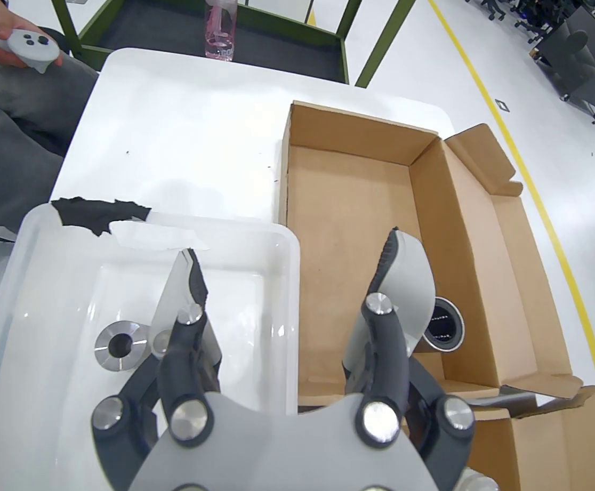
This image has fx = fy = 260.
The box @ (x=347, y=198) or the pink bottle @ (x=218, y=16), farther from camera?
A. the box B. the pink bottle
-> B
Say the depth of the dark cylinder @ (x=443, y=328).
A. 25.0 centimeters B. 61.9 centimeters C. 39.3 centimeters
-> A
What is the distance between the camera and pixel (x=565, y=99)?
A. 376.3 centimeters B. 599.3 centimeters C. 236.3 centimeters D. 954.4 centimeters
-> C
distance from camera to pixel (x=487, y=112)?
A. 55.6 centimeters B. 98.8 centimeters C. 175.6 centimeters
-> C
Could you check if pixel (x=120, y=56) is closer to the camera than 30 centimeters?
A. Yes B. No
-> B
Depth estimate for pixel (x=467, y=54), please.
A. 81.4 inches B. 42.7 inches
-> A
